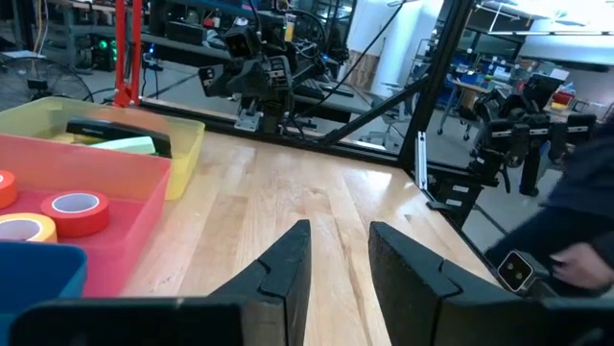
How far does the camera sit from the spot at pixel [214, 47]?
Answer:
About 106 centimeters from the camera.
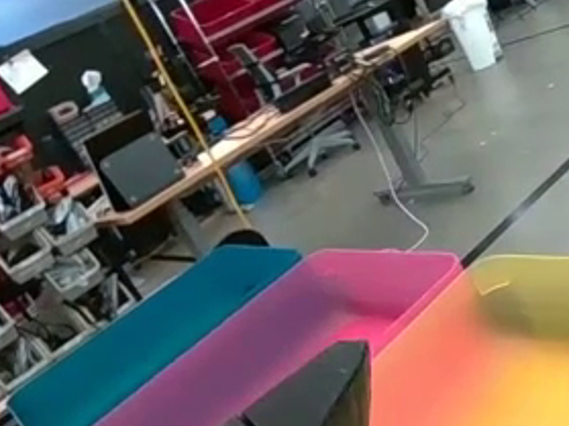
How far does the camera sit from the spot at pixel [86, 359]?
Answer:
About 69 centimeters from the camera.
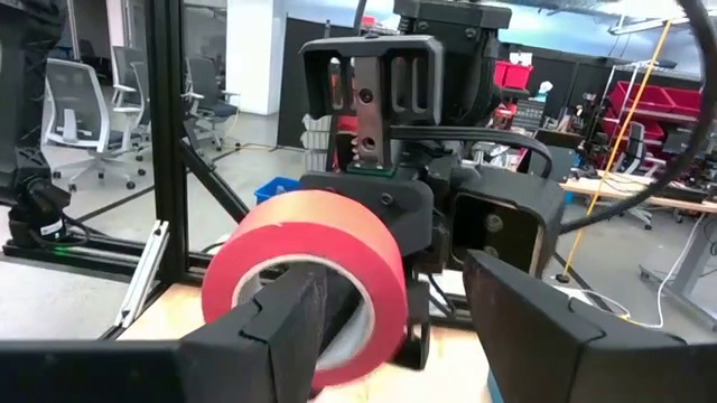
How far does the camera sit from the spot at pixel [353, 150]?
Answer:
About 16 centimeters from the camera.
